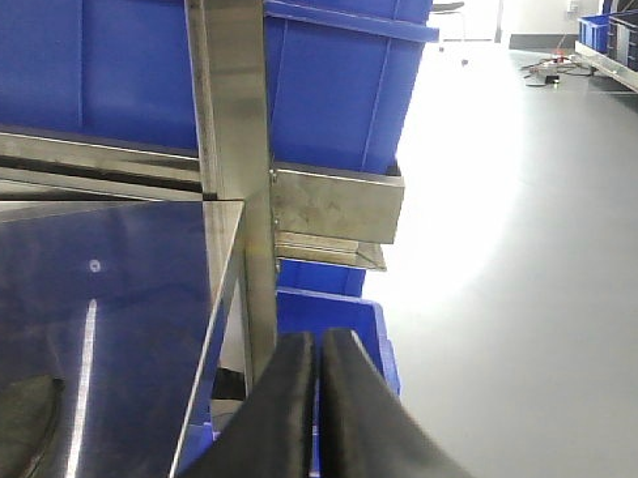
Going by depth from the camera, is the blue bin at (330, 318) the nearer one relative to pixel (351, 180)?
no
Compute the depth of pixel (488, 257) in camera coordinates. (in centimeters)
approximately 248.9 centimeters
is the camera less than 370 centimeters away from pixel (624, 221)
yes
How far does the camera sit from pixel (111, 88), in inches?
approximately 25.1 inches
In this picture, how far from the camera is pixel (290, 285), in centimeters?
approximately 127.1 centimeters
